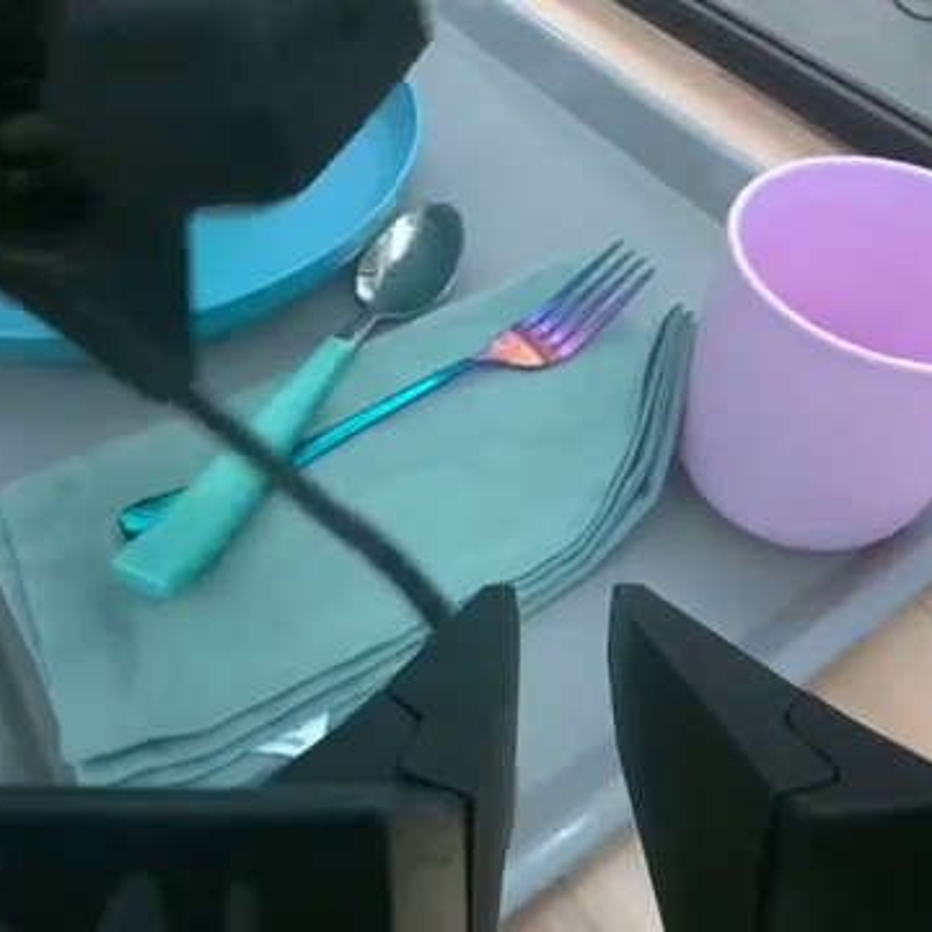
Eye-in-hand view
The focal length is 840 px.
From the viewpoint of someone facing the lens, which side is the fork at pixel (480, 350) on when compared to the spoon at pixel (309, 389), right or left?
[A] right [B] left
[B] left

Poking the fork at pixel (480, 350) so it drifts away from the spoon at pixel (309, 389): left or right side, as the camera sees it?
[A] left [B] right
[A] left

